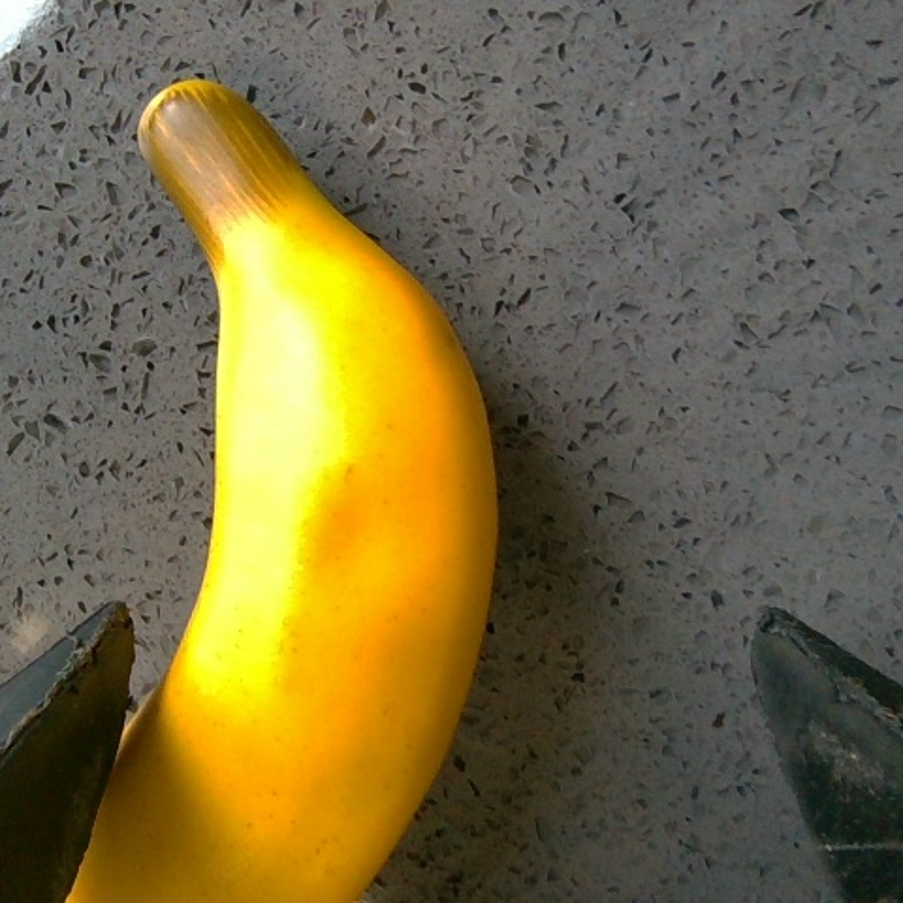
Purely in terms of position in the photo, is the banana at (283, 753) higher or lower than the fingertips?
lower
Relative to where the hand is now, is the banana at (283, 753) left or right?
left
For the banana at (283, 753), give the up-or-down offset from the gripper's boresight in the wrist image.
down: 4 mm
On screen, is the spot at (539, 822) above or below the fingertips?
below
